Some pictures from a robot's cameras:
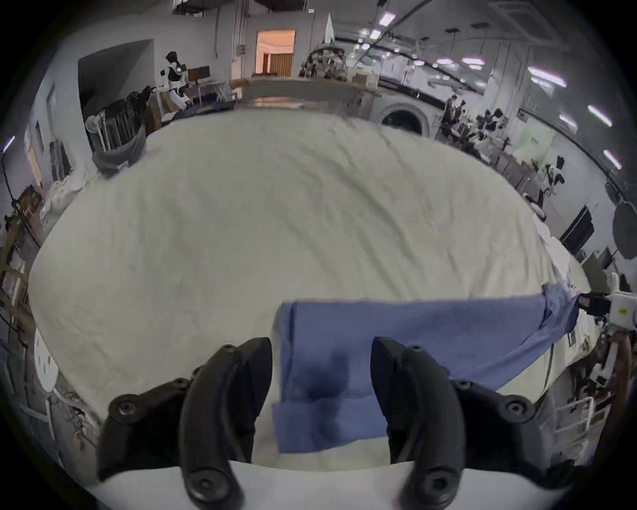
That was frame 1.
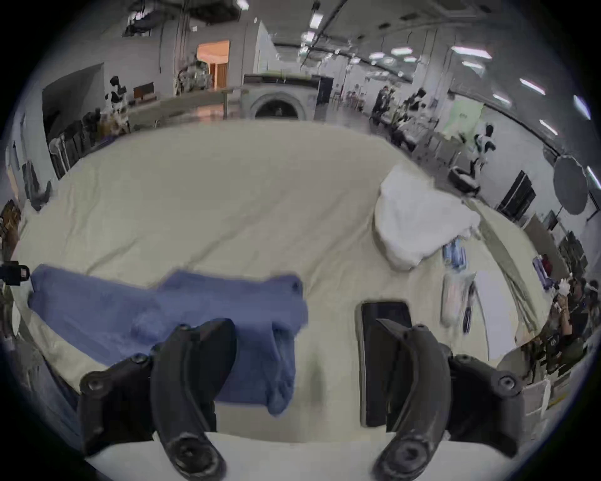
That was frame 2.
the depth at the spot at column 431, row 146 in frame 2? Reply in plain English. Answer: The spot at column 431, row 146 in frame 2 has a depth from the camera of 4034 millimeters.
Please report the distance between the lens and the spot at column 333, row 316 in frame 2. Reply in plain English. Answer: From where the picture was taken, the spot at column 333, row 316 in frame 2 is about 209 millimeters away.
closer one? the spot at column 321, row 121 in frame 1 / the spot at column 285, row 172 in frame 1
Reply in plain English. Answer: Looking at the spot at column 321, row 121 in frame 1 and the spot at column 285, row 172 in frame 1, the camera sits closer to the spot at column 285, row 172 in frame 1.
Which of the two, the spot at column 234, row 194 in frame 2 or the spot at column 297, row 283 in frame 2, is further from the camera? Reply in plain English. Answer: Given the spot at column 234, row 194 in frame 2 and the spot at column 297, row 283 in frame 2, the farther one from the lens is the spot at column 234, row 194 in frame 2.
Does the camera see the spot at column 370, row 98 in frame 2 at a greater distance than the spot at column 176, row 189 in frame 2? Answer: Yes.
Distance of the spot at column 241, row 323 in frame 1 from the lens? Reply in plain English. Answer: The range from the camera to the spot at column 241, row 323 in frame 1 is 161 millimeters.
